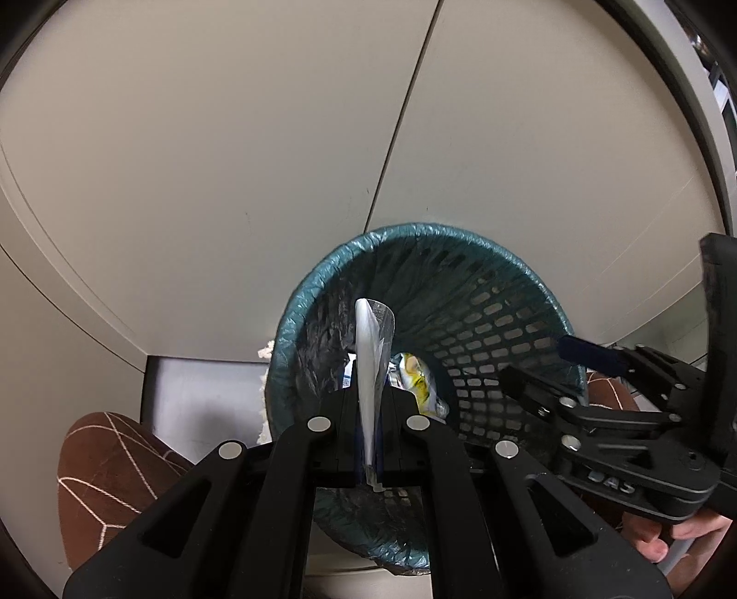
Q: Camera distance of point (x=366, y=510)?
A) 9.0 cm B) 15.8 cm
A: B
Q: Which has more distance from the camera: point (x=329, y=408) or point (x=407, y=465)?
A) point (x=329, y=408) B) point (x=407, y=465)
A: A
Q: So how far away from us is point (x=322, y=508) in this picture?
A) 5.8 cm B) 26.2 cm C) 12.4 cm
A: C
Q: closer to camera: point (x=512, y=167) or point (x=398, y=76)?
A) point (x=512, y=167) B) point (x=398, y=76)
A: B
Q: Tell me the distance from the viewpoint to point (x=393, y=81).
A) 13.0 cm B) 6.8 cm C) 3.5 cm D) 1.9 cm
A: A
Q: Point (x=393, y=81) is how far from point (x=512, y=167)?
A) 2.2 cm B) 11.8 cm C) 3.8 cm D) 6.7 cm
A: B
